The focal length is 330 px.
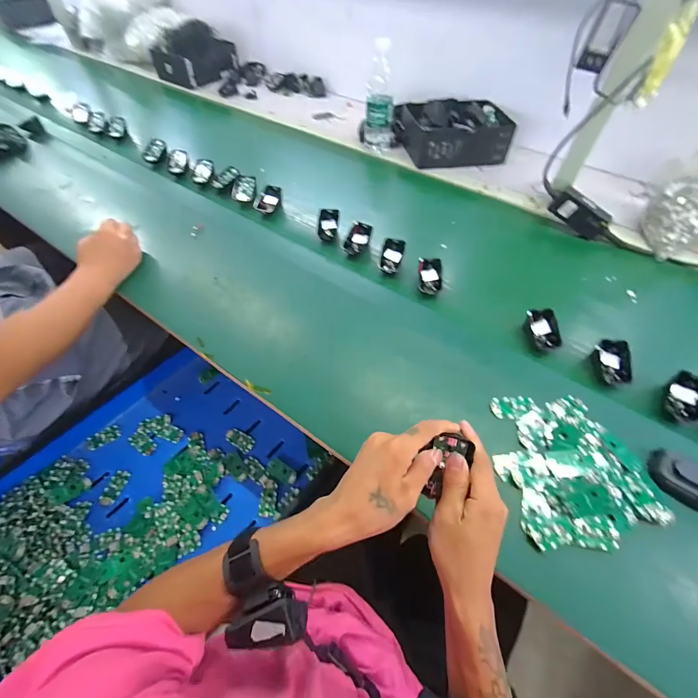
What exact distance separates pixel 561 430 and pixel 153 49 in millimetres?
1727

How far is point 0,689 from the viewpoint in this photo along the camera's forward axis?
0.219 meters

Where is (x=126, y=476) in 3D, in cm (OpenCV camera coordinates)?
(-44.8, 25.8, 67.4)

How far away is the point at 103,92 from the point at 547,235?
1.966m

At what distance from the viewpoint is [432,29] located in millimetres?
867

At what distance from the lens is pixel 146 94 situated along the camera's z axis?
1.341 meters

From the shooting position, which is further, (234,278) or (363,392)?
(234,278)

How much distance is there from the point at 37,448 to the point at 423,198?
1051 mm

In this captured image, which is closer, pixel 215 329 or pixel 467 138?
pixel 215 329

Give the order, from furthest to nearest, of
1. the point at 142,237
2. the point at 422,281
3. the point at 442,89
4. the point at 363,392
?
the point at 442,89 > the point at 142,237 > the point at 422,281 > the point at 363,392

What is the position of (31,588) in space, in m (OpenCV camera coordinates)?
(-0.507, 0.383, 0.536)

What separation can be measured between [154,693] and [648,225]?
3.309ft

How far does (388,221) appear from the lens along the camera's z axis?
91.2cm

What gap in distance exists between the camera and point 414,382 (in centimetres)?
54.2

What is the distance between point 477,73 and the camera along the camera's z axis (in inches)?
34.11

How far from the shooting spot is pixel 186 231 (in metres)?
0.729

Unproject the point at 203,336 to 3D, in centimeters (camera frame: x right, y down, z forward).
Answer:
(-25.1, -2.1, 57.7)

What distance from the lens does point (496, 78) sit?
0.845 m

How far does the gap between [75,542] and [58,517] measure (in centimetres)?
6.0

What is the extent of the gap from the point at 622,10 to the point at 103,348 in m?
1.098

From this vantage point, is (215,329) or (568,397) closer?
(568,397)

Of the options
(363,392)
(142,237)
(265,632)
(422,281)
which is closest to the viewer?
(265,632)

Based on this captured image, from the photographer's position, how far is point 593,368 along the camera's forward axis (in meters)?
0.525
